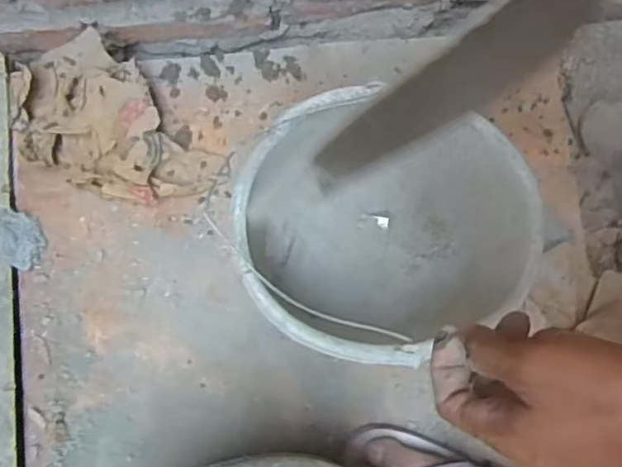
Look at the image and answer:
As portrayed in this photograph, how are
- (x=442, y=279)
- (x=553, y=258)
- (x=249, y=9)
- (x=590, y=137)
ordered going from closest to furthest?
(x=442, y=279), (x=553, y=258), (x=249, y=9), (x=590, y=137)

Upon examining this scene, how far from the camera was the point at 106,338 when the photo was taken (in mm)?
663

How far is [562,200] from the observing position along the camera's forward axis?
0.721 metres

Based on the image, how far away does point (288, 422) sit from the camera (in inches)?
25.72

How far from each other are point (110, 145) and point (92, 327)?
0.187 meters

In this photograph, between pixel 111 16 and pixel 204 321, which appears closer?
pixel 204 321

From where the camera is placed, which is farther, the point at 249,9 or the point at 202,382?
the point at 249,9

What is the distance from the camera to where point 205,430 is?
651 millimetres

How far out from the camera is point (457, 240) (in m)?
0.632

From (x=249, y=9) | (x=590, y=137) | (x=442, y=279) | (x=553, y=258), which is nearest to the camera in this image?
(x=442, y=279)

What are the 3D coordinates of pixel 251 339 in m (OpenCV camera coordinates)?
(-0.061, 0.109, 0.671)

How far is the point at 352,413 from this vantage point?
664 millimetres

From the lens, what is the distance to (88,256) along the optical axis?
673 millimetres

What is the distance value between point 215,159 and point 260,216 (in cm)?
8.9

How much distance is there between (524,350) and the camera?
298 mm

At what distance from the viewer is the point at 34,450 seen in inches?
25.02

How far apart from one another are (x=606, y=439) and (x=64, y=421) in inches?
20.82

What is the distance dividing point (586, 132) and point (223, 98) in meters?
0.486

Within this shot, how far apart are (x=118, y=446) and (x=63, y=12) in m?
0.482

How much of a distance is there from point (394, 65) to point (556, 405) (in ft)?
1.653

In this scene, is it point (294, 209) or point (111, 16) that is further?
point (111, 16)

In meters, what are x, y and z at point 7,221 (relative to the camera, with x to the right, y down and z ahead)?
(-0.310, -0.012, 0.661)

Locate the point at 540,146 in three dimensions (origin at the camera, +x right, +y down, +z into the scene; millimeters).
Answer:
(252, -95, 723)
